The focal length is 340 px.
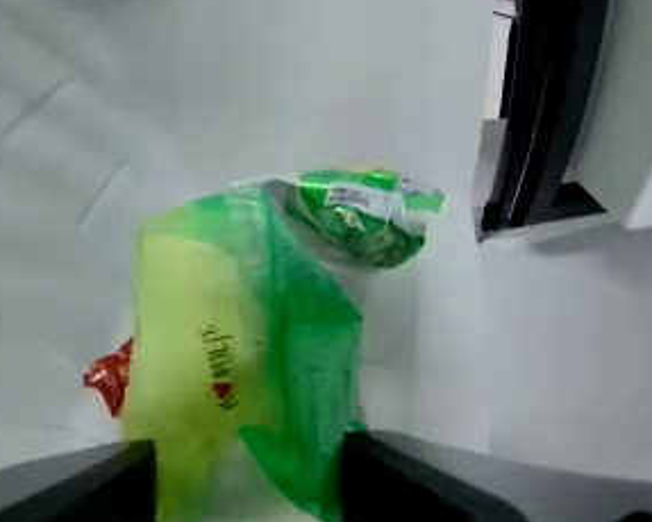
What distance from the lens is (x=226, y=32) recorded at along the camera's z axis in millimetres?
146

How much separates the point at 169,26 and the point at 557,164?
23.2 cm

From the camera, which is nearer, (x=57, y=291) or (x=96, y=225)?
(x=57, y=291)

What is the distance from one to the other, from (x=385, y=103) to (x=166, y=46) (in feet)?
0.386

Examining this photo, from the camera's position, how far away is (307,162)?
0.205 metres

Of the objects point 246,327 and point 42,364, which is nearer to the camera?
point 246,327

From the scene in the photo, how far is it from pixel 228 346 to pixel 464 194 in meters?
0.176

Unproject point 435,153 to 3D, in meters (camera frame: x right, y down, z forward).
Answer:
(0.062, -0.060, 0.192)

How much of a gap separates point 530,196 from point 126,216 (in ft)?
0.840

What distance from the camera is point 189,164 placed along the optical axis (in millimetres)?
208

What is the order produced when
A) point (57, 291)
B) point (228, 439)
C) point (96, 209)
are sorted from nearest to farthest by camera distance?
point (228, 439), point (57, 291), point (96, 209)

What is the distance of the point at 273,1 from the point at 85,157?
0.395 ft

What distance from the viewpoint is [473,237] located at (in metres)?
0.204

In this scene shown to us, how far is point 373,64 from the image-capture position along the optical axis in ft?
0.516

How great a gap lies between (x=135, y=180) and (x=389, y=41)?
0.157 meters

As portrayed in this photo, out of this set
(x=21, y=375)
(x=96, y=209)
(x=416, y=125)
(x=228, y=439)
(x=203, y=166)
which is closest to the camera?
(x=228, y=439)

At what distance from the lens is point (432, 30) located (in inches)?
5.59

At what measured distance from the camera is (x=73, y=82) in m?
0.130

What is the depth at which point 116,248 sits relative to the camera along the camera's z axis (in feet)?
0.554

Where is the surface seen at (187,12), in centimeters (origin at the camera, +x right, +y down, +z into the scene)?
(-6.1, -12.3, 13.7)

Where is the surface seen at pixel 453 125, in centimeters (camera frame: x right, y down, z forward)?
(6.9, -7.1, 17.8)

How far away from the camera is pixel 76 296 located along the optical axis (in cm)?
14.2

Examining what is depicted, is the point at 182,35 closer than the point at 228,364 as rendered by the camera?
No
